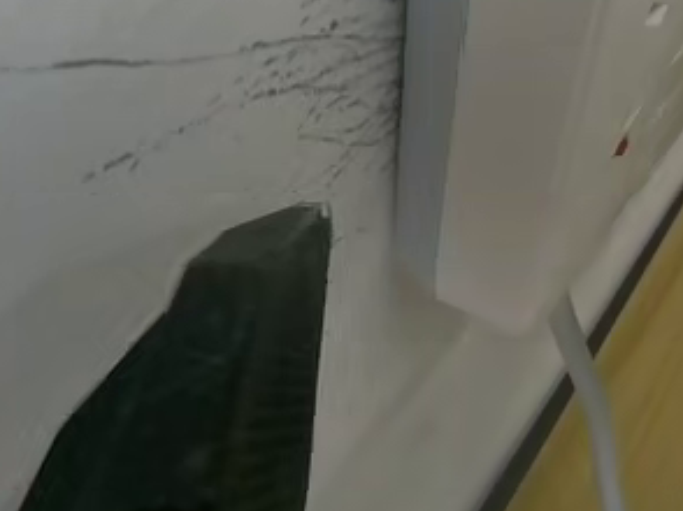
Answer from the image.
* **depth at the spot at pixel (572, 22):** 10.5 cm
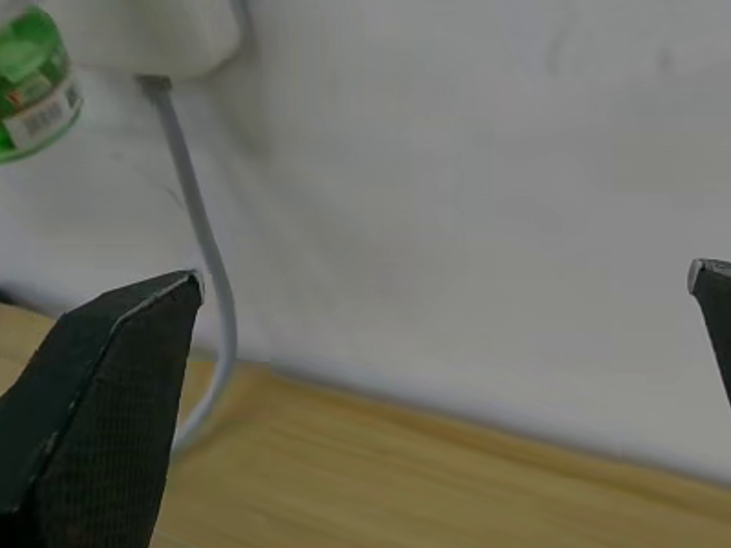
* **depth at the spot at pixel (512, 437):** 31.6 cm
